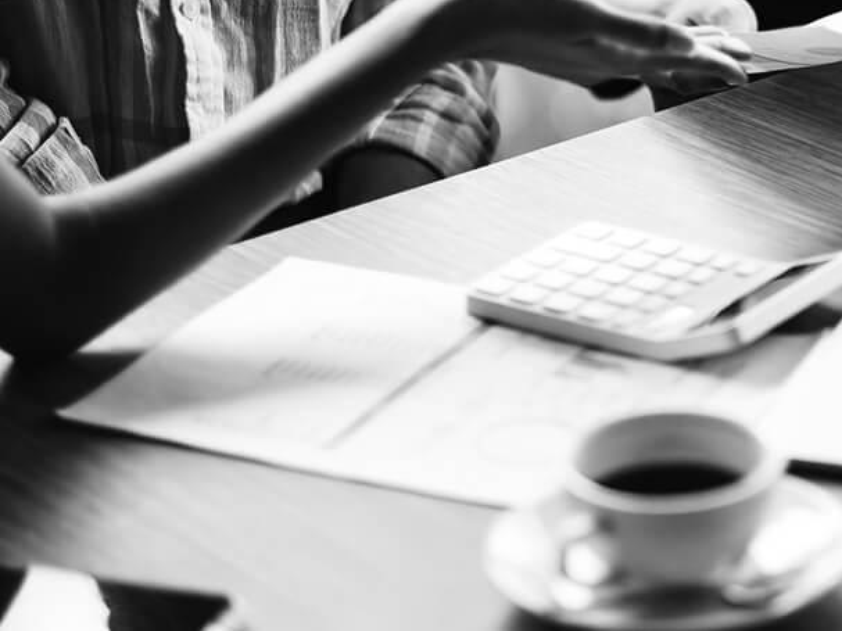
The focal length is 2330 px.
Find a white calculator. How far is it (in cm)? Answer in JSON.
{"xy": [651, 293], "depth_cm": 112.2}
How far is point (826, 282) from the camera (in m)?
1.116
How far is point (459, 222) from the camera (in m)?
1.246
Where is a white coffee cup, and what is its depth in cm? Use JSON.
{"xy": [669, 494], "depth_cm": 91.7}
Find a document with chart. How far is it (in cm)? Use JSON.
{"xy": [405, 387], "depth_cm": 105.7}
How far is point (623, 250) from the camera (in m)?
1.173
